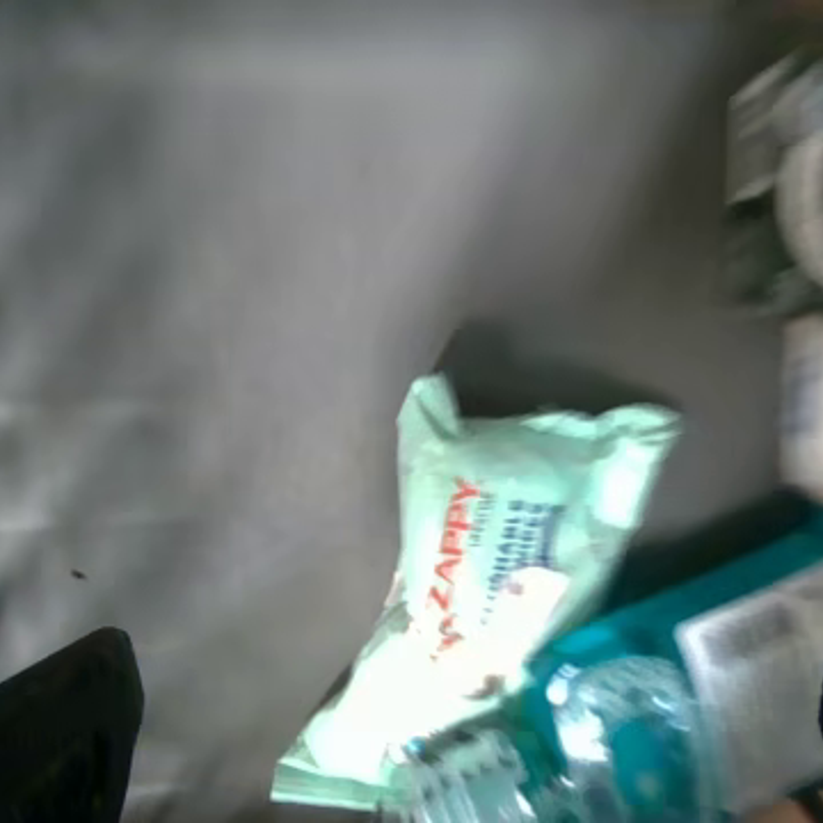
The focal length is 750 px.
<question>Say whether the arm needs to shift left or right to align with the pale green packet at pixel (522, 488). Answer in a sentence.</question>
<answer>Horizontally, the pale green packet at pixel (522, 488) is offset from the gripper to the right.</answer>
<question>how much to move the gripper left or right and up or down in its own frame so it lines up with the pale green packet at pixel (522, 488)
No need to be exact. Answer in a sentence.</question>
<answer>The in-plane displacement from the gripper axis to the pale green packet at pixel (522, 488) amounts to 11 mm to the right and 30 mm down.</answer>
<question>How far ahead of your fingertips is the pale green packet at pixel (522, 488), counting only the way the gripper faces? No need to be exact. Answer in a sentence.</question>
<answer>In the pointing direction, the distance still to close between the jaws and the pale green packet at pixel (522, 488) is 94 mm.</answer>
